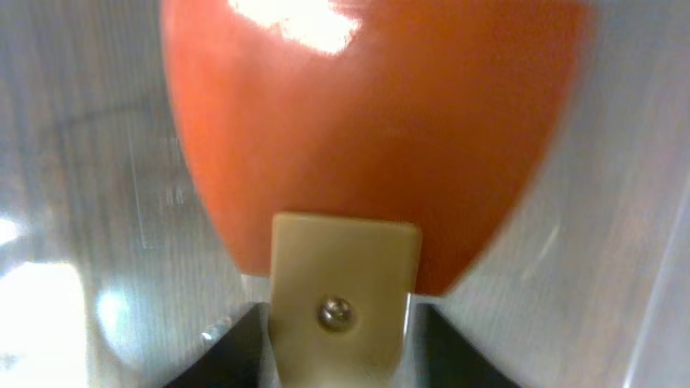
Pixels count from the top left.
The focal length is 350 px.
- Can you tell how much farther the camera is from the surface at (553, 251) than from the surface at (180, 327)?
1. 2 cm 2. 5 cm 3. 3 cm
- 2.
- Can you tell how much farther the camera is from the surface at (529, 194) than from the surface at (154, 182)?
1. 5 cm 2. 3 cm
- 1.
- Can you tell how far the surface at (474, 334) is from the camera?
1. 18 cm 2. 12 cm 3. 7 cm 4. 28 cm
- 1.
